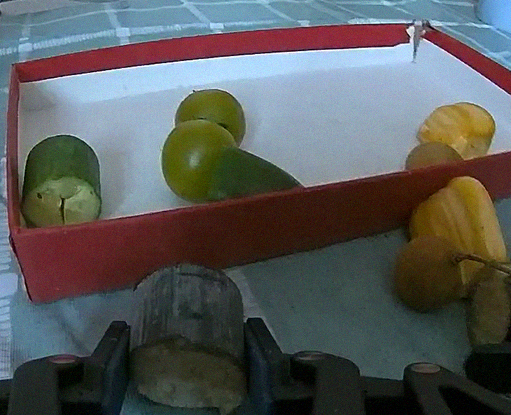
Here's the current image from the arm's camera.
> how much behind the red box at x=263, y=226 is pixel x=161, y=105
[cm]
13 centimeters
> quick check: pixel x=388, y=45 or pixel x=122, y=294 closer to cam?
pixel x=122, y=294
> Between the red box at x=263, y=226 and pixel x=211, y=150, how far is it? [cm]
4 centimeters
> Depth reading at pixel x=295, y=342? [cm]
18 centimeters
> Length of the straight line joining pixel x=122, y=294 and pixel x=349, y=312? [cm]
9 centimeters
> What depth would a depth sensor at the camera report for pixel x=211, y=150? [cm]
22 centimeters
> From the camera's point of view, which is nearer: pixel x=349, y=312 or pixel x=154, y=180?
pixel x=349, y=312
